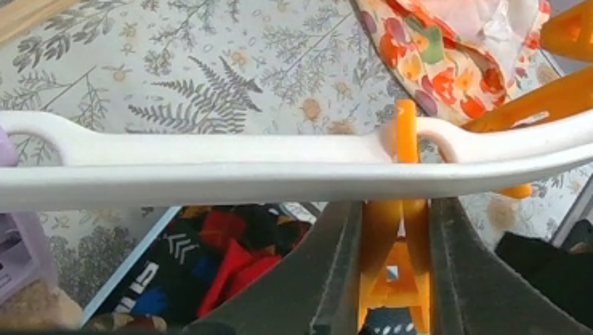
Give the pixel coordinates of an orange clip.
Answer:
(393,290)

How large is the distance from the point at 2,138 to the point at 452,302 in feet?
0.233

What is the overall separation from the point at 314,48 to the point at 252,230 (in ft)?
0.724

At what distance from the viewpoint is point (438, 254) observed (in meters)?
0.102

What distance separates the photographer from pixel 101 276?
1.741ft

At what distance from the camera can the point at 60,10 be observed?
57.2 cm

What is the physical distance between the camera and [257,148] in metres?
0.115

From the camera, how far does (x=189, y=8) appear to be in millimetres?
626

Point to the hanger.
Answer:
(207, 170)

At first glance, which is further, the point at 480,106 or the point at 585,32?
the point at 480,106

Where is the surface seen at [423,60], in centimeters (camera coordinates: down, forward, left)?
(-11.3, 71.2, -13.5)

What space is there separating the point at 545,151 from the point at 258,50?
53.5 centimetres

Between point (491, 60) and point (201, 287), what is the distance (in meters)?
0.427

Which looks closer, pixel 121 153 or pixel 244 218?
pixel 121 153

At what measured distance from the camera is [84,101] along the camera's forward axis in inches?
22.08

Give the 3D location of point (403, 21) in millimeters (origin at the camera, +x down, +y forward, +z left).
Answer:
(-154, 710, -113)

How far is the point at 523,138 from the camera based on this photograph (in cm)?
12.6

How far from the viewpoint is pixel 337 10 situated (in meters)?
0.703

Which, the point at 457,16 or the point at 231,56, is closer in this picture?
the point at 231,56
